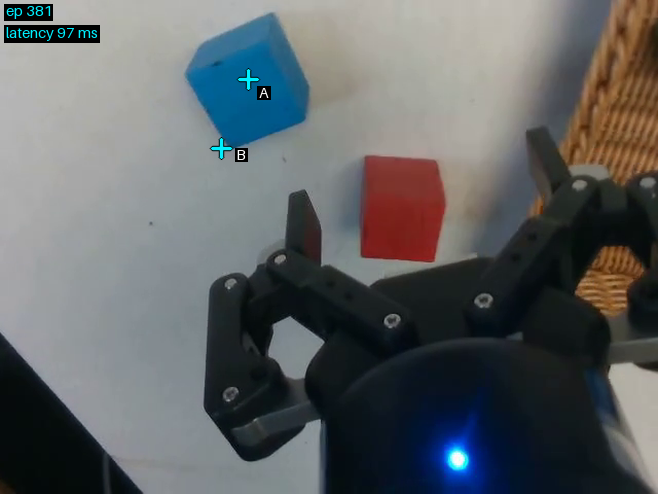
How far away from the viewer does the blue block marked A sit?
0.334 meters
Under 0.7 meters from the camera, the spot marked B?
yes
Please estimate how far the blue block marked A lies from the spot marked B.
0.090 meters
